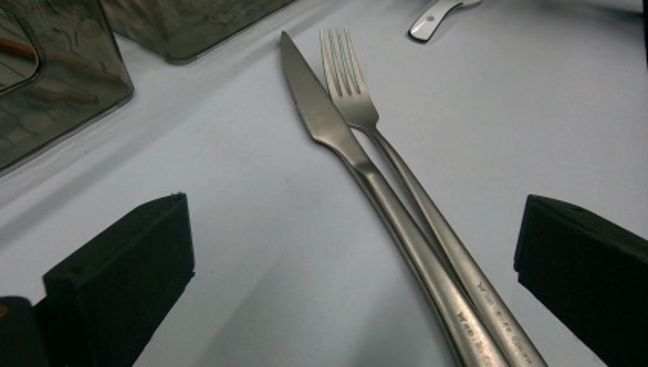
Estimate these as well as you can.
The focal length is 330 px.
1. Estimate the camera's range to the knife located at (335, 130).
17.3 centimeters
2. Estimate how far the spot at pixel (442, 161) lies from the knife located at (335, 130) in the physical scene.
5.9 centimeters
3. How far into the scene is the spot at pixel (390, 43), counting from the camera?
24.3 centimeters
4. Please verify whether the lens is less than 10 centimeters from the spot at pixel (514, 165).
nope
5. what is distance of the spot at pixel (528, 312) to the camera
12.9 centimeters
